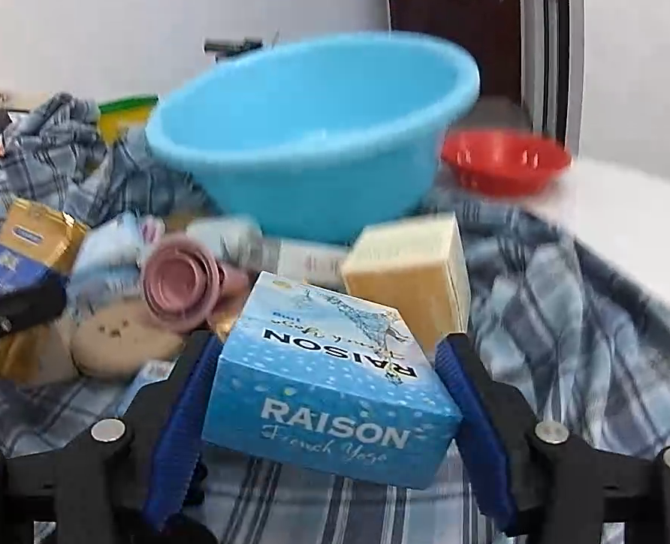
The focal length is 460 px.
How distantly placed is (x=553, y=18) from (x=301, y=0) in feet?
5.08

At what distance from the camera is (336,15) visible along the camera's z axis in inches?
98.29

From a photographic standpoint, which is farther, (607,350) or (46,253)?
(607,350)

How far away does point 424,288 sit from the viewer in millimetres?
233

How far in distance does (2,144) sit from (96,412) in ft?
1.46

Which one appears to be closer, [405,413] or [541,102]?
[405,413]

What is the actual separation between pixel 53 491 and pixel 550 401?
0.20 metres

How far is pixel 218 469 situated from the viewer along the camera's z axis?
0.689ft

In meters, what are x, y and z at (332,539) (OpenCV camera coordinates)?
(0.000, 0.117, 0.176)

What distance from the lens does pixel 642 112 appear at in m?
1.30

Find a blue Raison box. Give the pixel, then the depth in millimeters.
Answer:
(327, 388), 95 millimeters

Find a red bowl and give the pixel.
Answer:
(504, 163)

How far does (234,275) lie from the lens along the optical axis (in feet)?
0.94

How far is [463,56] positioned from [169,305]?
1.085ft

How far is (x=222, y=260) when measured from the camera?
0.32 m

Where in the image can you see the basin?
(320, 133)

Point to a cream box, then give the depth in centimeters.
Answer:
(414, 272), 23.0 centimeters

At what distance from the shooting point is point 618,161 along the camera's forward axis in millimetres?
1435

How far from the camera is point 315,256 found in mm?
271

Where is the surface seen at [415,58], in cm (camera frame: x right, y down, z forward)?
(8.6, -22.2, 44.3)

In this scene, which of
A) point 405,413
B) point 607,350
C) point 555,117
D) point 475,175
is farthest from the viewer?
point 555,117
